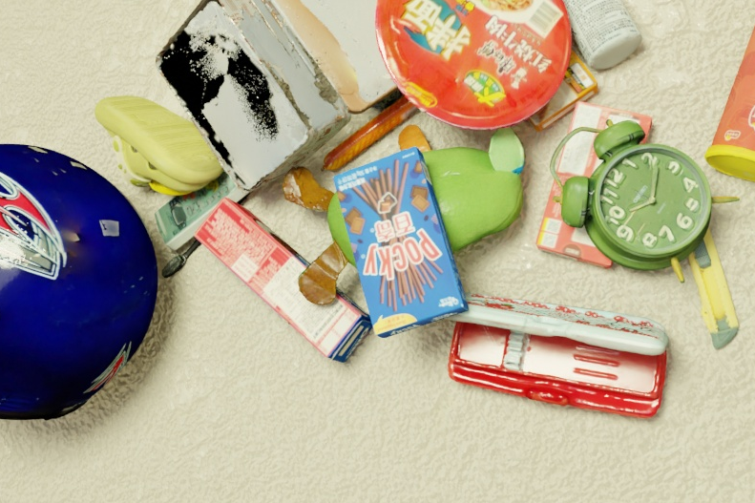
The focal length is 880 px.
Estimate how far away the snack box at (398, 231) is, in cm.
79.4
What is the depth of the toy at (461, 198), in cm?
86.3
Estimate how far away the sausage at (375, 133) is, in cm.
93.2
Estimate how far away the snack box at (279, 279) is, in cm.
90.6
